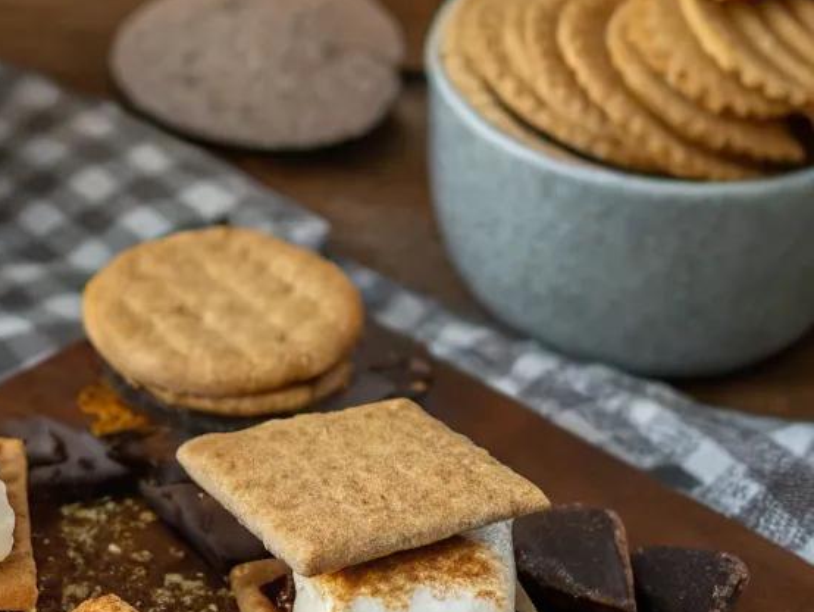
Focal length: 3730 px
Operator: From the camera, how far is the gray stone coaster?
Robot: approximately 906 mm
